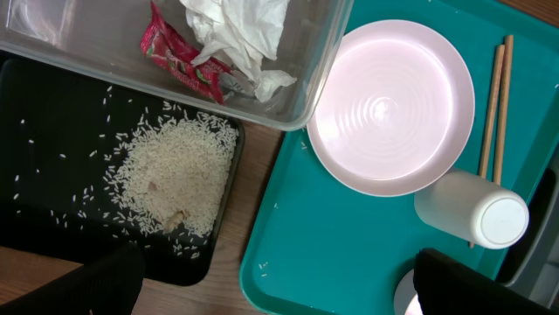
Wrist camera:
the large white round plate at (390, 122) L/R of the fingertips: right
Euclidean distance to the white napkin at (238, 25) from fingertips (cm): 21.7
the black tray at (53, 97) lateral side vs the fingertips: left
fingertips to the red-and-silver crinkled snack wrapper along approach axis (cm): 19.4
forward gap from the fingertips along the gripper's pointing direction to the black tray (cm): 21.9
Up/down (gripper camera) from the tool axis to the red-and-silver crinkled snack wrapper: up
fingertip-to-red-and-silver crinkled snack wrapper lateral offset (cm): left by 10.0
